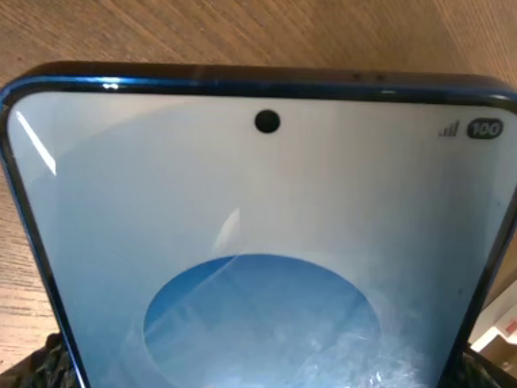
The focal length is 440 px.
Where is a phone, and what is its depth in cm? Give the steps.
Pixel: (268, 208)
Opposite edges: (36, 254), (497, 266)
Apparent size = √((497 - 36)² + (266 - 254)²) = 461 px
True size ≈ 7.6 cm
Depth = focal length × true size / apparent size = 440 × 7.6 / 461 = 7.3 cm
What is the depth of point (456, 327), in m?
0.079
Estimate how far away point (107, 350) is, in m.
0.082
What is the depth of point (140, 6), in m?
0.168
